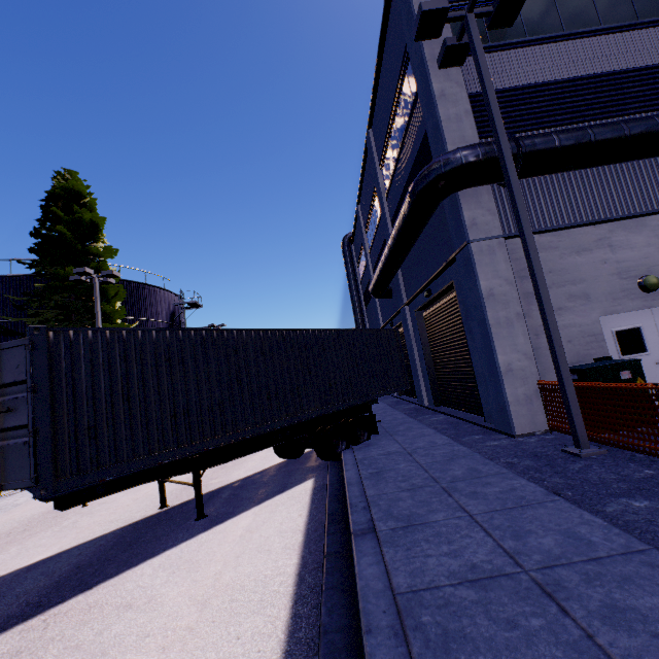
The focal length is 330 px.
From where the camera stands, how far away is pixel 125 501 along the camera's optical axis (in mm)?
8711

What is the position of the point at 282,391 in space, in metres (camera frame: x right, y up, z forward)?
(-1.16, -1.54, 8.12)

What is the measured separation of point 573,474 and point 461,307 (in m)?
5.79

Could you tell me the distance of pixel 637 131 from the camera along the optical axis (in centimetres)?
775

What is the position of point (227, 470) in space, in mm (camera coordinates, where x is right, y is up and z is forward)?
(-3228, -4429, 10383)

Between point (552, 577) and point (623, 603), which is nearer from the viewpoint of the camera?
point (623, 603)

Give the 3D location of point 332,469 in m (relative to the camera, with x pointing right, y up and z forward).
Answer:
(0.06, -3.49, 8.25)

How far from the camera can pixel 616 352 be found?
28.2 ft

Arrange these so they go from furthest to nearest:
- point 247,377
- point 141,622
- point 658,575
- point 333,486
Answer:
point 247,377 → point 333,486 → point 141,622 → point 658,575

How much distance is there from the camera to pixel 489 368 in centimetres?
872

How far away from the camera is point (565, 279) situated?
28.8 ft

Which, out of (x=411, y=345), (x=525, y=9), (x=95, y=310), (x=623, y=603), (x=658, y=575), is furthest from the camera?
(x=95, y=310)

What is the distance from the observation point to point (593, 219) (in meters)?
8.73

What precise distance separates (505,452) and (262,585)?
18.2 ft

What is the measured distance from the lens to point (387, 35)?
1295cm

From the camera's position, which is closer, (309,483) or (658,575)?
(658,575)

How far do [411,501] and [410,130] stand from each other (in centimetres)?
1244

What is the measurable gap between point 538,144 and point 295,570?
977 centimetres

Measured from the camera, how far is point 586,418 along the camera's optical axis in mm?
6668

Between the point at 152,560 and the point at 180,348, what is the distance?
349cm

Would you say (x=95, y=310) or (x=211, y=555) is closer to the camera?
(x=211, y=555)

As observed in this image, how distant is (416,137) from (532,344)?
8.17 metres

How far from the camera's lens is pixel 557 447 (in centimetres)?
685
